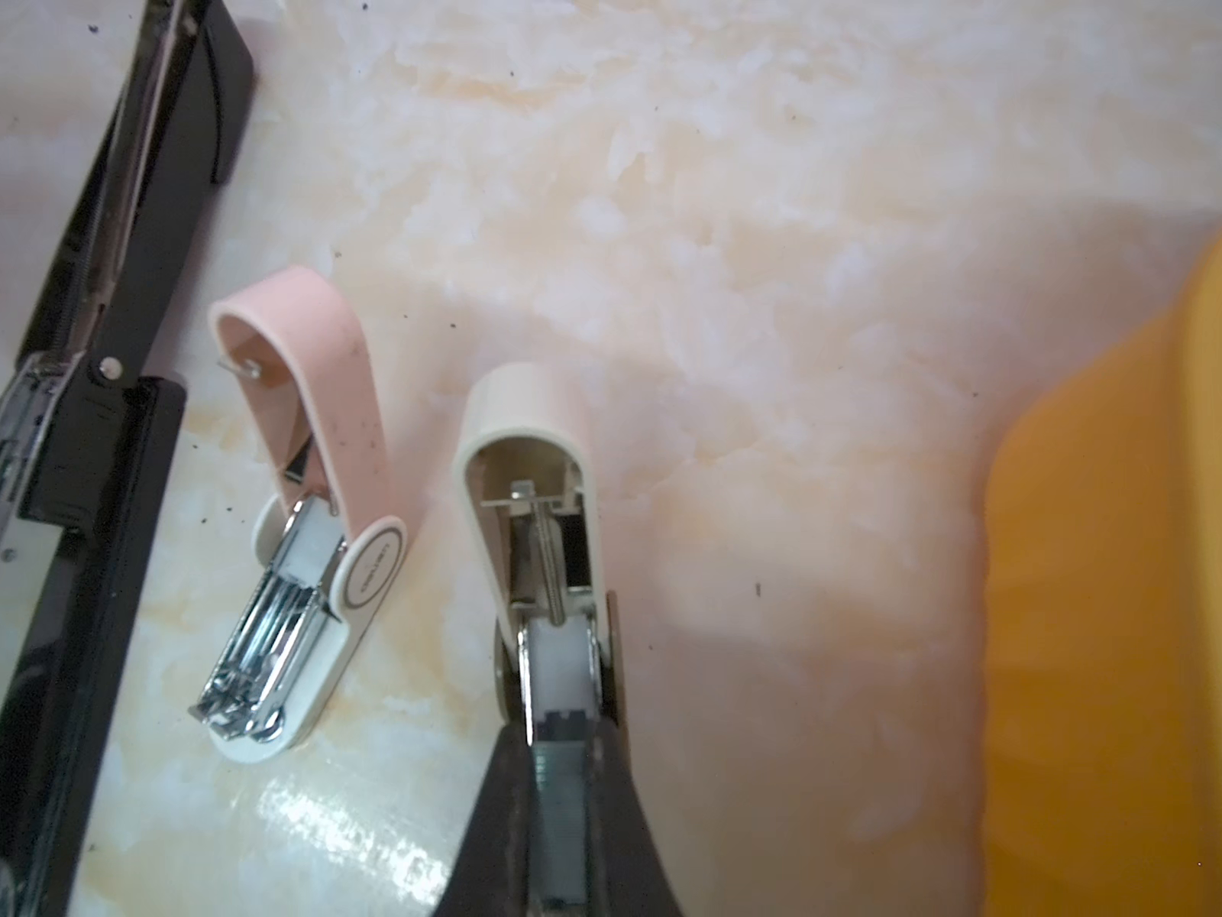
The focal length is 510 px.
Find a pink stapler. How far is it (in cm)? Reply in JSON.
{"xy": [289, 332], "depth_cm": 8.4}
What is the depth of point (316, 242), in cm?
17.7
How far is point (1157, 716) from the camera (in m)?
0.067
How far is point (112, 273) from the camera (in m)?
0.149
